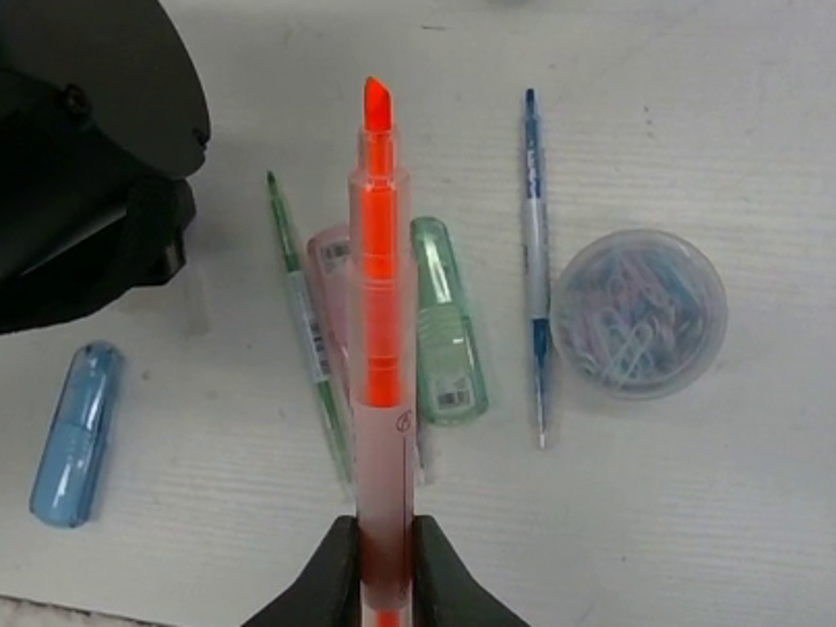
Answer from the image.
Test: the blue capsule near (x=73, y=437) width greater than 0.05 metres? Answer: No
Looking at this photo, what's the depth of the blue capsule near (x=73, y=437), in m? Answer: Approximately 0.366 metres
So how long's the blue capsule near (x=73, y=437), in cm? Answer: Approximately 8.7 centimetres
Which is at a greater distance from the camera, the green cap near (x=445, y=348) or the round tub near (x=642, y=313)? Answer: The green cap
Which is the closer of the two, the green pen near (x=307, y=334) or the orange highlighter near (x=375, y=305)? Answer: The orange highlighter
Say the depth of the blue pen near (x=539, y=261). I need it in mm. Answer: Approximately 331 millimetres
